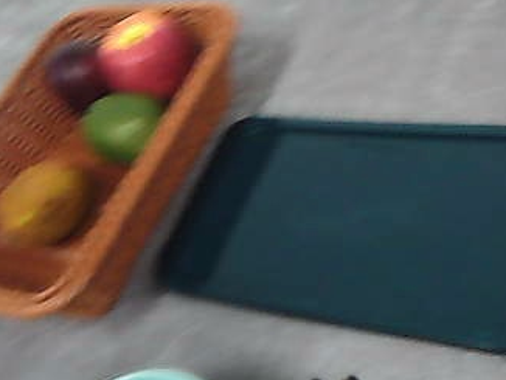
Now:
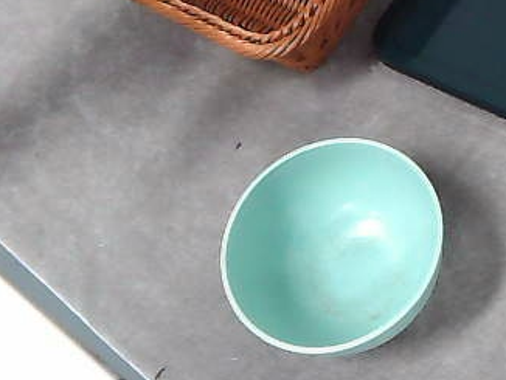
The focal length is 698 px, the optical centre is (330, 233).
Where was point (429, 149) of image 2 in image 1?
[225, 363]
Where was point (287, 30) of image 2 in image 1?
[64, 283]
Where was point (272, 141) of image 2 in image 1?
out of view
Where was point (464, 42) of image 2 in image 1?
[239, 258]
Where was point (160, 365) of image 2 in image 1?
out of view
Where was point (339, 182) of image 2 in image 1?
out of view
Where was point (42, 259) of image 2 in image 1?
out of view
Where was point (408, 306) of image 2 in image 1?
out of view
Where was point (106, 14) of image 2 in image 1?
out of view
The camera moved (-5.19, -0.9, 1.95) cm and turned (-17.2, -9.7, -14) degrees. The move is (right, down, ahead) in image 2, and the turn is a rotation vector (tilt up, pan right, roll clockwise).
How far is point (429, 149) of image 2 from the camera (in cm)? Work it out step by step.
Same point in image 1: (225, 363)
Lens distortion: small
Corrected for the turn = (225, 363) rotated by (17.2, 9.7, 14) degrees = (342, 139)
Parallax in x = 342 − 429 = -87 px
Pixels from centre = 342 − 330 = 12 px
Depth = (focal length × move right − pixels from centre × move ahead) / parallax = (698 × (-5.19) − 12 × 1.95) / (-87) = (-3622.62 − 23.4) / (-87) = -3646.02 / (-87) = 41.9 cm
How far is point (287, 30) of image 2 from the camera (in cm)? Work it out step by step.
Same point in image 1: (64, 283)
Lens distortion: small
Corrected for the turn = (64, 283) rotated by (17.2, 9.7, 14) degrees = (206, 23)
Parallax in x = 206 − 287 = -81 px
Pixels from centre = 206 − 330 = -124 px
Depth = (focal length × move right − pixels from centre × move ahead) / parallax = (698 × (-5.19) − (-124) × 1.95) / (-81) = (-3622.62 − (-241.8)) / (-81) = -3380.82 / (-81) = 41.7 cm
